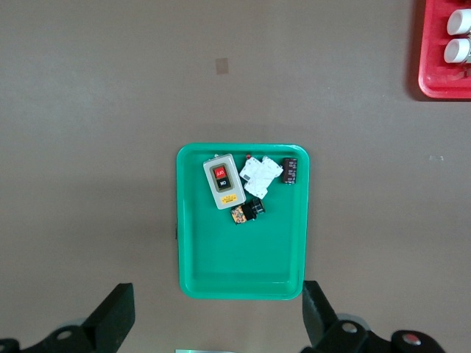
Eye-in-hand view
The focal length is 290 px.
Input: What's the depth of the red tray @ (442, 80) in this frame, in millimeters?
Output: 551 mm
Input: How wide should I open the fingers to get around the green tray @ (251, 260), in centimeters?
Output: 26.4 cm
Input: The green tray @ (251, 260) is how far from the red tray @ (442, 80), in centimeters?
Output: 52.8 cm
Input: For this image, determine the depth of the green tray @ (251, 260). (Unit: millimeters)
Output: 621 mm
